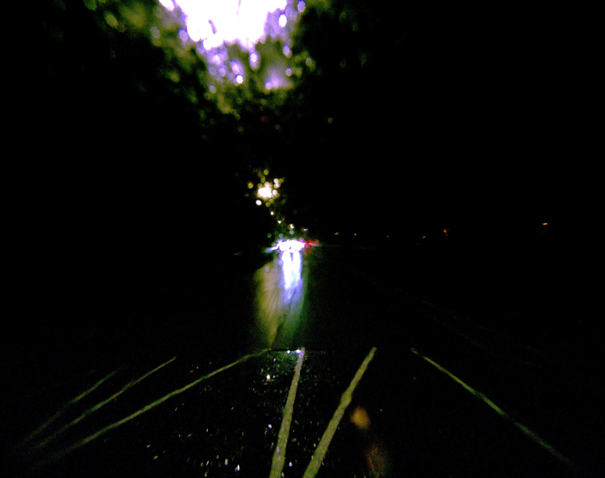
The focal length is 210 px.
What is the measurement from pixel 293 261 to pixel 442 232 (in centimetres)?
1790

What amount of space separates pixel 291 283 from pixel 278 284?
1.64 feet

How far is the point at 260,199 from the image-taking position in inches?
539

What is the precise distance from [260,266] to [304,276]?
4.33 m

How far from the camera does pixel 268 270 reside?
479 inches

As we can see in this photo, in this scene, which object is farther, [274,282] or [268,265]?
[268,265]

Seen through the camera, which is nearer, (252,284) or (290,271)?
(252,284)

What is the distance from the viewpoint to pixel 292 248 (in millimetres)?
32813

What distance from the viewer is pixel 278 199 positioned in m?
36.8

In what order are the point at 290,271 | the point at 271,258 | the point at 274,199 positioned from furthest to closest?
1. the point at 274,199
2. the point at 271,258
3. the point at 290,271

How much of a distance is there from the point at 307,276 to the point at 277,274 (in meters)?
1.86

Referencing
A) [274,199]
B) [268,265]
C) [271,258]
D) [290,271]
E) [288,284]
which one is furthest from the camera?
[274,199]

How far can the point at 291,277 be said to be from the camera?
953cm

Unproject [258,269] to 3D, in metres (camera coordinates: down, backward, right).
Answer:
(1.59, -12.18, -2.59)

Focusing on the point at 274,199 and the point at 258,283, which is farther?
the point at 274,199

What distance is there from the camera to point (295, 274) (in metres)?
10.3

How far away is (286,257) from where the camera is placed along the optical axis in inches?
808

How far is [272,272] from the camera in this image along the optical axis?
37.3 ft

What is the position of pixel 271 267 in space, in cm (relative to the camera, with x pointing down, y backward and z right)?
(165, -1332, -205)

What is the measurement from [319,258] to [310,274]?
863cm

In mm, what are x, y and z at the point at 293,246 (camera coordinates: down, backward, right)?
(765, -32803, -1492)

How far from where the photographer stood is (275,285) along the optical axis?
7930mm

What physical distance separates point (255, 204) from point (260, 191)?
845 millimetres
